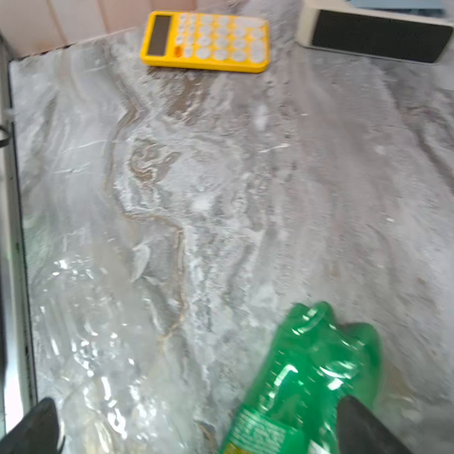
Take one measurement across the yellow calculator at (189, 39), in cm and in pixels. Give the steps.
Actual size ≈ 14.0 cm
Edge pixels: (144, 37), (269, 45)
Size in the image = √((269 - 144)² + (45 - 37)²) = 125 px
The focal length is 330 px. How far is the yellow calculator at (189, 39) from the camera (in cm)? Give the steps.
Depth = focal length · actual size / size in the image = 330 · 14.0 / 125 = 37.0 cm
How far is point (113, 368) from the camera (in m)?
0.23
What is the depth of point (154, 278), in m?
0.26
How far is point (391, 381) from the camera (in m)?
0.21
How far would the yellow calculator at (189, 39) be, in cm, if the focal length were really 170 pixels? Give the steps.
Depth = focal length · actual size / size in the image = 170 · 14.0 / 125 = 19.0 cm
